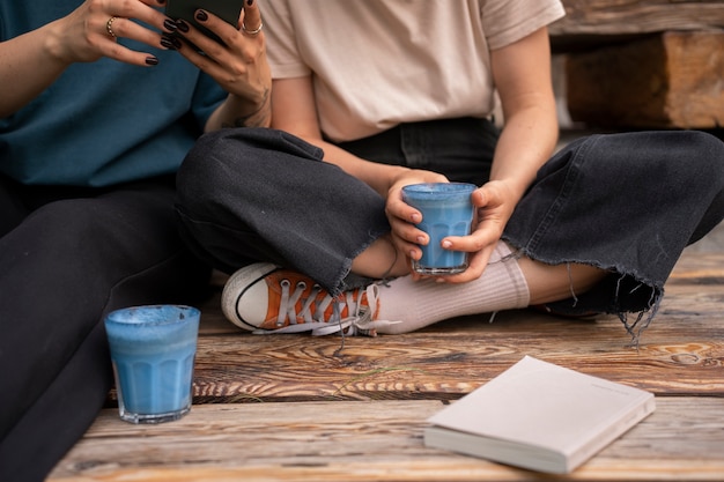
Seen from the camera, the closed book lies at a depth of 3.7 ft.
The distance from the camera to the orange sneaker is 4.6 ft.
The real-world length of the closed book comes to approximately 0.6 ft.
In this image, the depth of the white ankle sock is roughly 4.6 ft.
